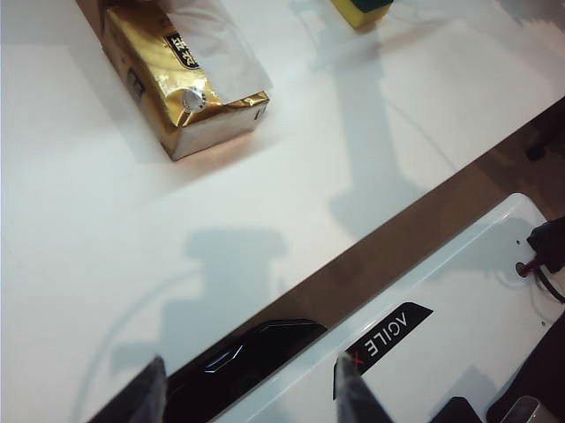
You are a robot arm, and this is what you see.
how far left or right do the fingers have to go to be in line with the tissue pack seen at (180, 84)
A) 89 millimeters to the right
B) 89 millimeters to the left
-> B) 89 millimeters to the left
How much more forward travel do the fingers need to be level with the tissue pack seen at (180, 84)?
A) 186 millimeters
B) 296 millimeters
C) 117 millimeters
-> B) 296 millimeters
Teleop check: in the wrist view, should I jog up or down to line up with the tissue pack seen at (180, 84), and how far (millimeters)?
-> 8 millimeters up
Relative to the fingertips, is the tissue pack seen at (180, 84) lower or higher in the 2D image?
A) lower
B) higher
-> B) higher
